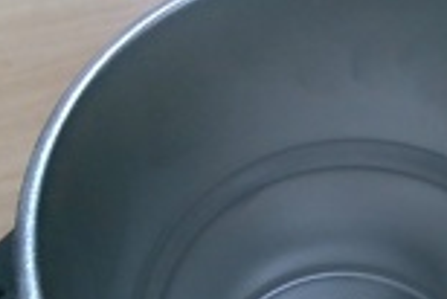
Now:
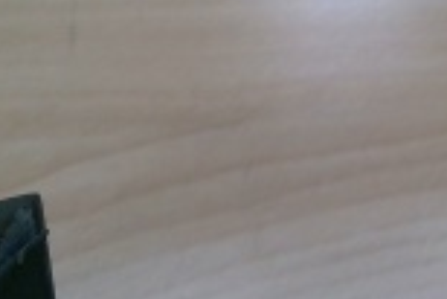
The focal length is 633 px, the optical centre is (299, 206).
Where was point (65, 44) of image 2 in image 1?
out of view
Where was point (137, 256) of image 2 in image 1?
out of view
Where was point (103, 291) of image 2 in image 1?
out of view
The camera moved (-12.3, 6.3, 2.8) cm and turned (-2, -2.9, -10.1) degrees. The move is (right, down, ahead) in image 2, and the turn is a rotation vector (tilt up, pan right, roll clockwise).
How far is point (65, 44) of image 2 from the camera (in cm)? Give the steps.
Match in image 1: out of view, so can't triangulate
Estimated depth ≈ 17.0 cm
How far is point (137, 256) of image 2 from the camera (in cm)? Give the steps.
Match in image 1: out of view, so can't triangulate
Estimated depth ≈ 13.8 cm
